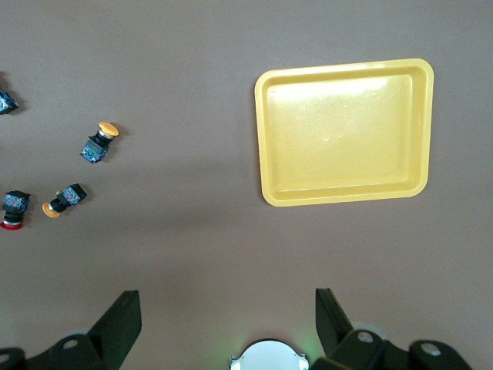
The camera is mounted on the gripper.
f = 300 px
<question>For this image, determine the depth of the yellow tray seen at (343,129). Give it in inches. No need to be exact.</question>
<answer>24</answer>
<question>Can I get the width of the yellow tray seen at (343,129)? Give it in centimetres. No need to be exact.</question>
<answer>33</answer>
